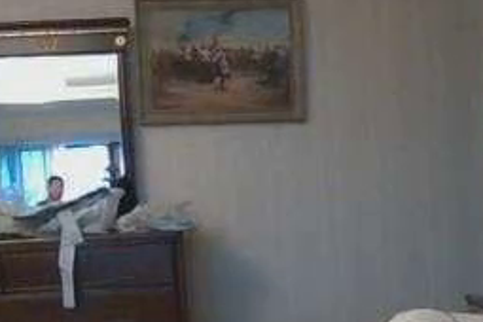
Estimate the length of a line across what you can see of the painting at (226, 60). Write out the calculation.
Actual size ~ 79.2 cm
Edges: (139, 60), (302, 60)
Apparent size = 302 - 139 = 163 px
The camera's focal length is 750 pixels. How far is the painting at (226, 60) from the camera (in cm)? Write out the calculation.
Depth = focal length * actual size / apparent size = 750 * 79.2 / 163 = 364.4 cm
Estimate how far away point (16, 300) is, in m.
3.128
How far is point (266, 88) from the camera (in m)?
3.657
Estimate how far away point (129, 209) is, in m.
3.543
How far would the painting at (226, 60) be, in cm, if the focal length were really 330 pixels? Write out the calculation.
Depth = focal length * actual size / apparent size = 330 * 79.2 / 163 = 160.3 cm
